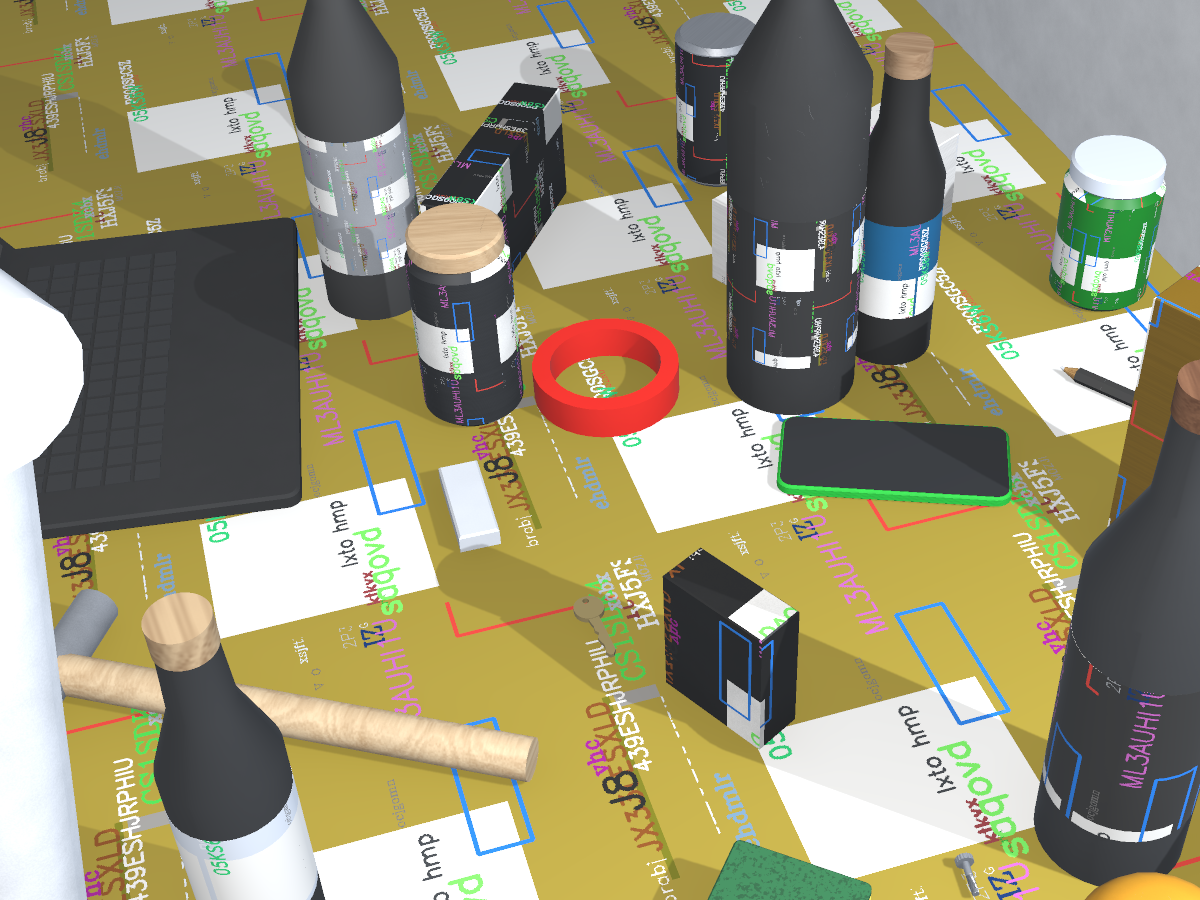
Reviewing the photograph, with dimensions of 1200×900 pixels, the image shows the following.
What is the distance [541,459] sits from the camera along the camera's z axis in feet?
3.765

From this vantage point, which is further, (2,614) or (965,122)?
(965,122)

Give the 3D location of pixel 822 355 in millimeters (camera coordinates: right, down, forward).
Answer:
(146, -62, 1140)

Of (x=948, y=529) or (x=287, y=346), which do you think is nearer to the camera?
(x=948, y=529)

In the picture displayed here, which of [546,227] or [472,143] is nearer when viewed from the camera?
[472,143]

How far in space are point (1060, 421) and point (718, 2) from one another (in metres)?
0.645

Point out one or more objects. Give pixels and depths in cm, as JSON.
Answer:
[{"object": "box", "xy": [731, 647], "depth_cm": 92.4}, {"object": "can", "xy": [705, 93], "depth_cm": 132.6}]

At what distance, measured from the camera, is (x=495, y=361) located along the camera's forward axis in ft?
3.741

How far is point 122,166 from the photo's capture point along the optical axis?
1.450 meters

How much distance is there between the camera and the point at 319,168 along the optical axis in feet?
3.915

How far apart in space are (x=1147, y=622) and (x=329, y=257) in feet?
2.256

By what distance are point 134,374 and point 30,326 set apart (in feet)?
2.321

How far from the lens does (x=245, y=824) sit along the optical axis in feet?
2.574

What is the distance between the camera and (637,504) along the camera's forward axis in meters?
1.111

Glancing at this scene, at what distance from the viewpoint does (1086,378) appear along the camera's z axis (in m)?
1.171

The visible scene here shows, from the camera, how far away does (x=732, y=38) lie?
1315mm

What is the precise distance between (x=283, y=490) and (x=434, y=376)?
124 millimetres

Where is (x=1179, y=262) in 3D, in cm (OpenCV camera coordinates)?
(50.2, -16.2, 150.0)
